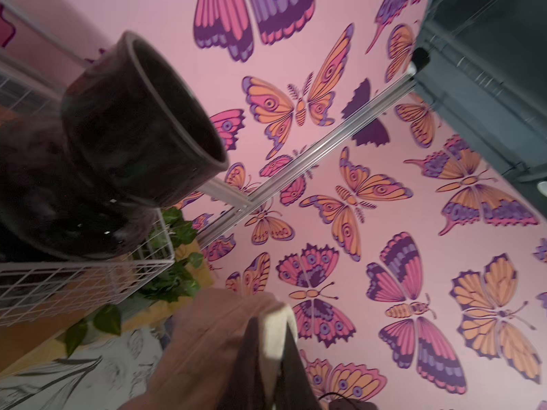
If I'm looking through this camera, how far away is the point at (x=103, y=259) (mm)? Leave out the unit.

158

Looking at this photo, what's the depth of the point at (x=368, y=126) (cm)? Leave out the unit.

66.3

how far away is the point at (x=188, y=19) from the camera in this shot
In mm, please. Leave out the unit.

249

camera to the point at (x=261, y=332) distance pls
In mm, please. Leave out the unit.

81

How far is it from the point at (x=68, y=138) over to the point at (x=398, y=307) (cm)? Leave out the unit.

64.4

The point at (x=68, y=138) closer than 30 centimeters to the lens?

yes

